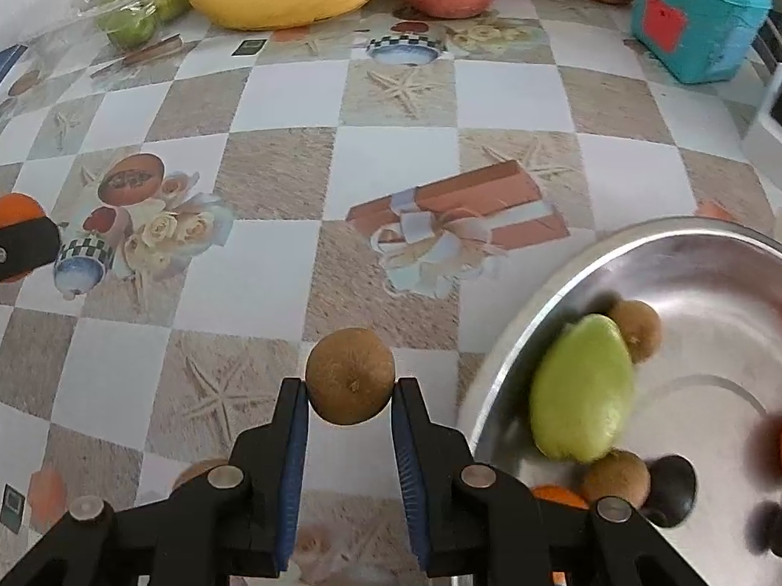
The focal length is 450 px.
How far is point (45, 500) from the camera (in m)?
0.18
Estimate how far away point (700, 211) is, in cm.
18.5
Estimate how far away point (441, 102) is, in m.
0.24
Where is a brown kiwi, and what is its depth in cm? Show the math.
Pixel: (351, 376)
Endpoints: (340, 329), (361, 423)
Apparent size = √((361 - 340)² + (423 - 329)²) = 96 px
Physical size ≈ 2.6 cm
Distance from the camera = focal length · physical size / apparent size = 450 · 2.6 / 96 = 12.2 cm
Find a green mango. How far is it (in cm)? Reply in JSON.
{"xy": [583, 387], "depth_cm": 13.4}
